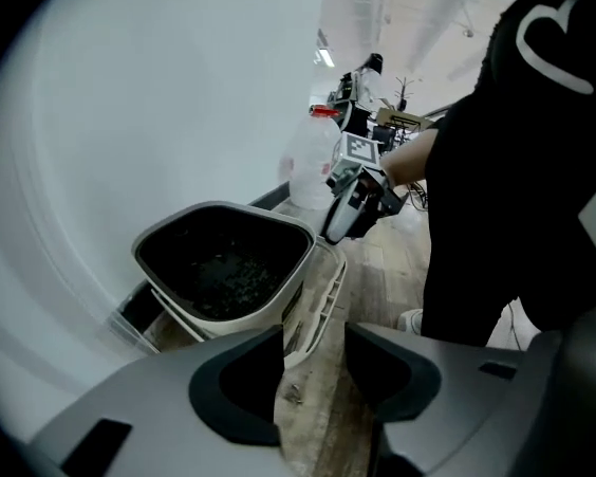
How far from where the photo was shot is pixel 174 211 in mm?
358

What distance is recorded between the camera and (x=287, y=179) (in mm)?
917

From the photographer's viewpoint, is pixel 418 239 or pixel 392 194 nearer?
pixel 392 194

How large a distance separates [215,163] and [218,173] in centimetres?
3.5

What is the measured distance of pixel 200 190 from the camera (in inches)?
16.46

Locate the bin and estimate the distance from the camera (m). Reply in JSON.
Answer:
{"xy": [223, 262], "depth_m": 0.279}

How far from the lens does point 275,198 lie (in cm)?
84.4

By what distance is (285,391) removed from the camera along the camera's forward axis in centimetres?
22.0

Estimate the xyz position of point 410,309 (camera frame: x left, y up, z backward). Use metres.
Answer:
(-0.311, -0.197, -0.355)

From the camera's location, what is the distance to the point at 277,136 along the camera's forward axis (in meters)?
0.705

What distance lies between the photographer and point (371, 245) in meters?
0.606

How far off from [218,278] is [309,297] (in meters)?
0.241

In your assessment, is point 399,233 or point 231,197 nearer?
point 231,197

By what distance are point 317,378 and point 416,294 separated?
0.381 m

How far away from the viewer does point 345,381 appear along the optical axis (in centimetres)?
23.1

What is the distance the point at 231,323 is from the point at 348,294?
0.362 m

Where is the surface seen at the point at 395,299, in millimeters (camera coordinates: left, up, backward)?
(-278, -176, -387)

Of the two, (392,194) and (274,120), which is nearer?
(392,194)
